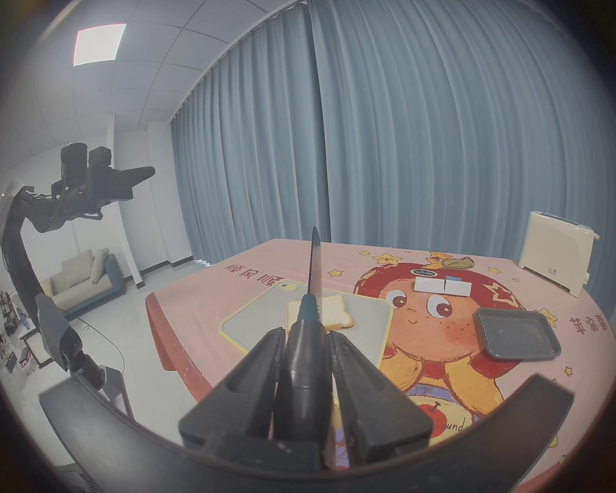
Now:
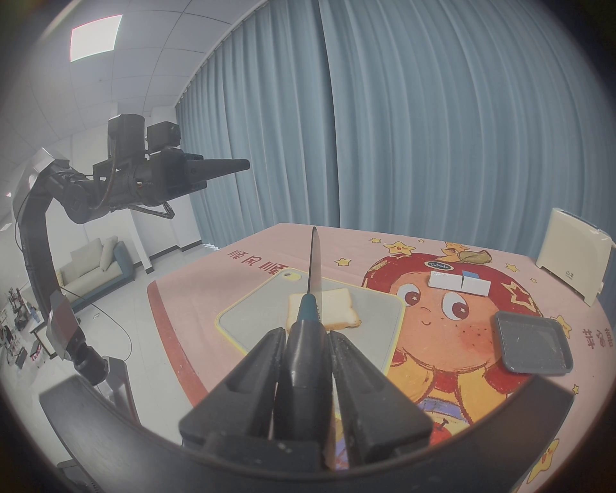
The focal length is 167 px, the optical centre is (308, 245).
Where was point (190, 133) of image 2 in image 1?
[185, 149]
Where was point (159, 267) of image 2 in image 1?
[150, 282]
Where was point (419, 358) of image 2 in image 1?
[408, 351]
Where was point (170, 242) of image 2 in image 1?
[161, 257]
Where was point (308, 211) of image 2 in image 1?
[300, 227]
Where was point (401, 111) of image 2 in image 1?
[387, 132]
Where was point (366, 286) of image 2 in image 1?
[357, 293]
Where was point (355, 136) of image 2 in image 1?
[344, 155]
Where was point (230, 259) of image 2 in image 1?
[228, 272]
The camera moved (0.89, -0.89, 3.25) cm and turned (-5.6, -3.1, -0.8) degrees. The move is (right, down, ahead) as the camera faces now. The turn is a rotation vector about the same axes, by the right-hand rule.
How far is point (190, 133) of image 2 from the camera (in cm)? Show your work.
Match in image 1: (185, 149)
Lens distortion: too large to triangulate
Depth by eye ≈ 200.4 cm
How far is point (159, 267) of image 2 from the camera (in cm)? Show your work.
Match in image 1: (150, 282)
Lens distortion: too large to triangulate
Depth by eye ≈ 233.3 cm
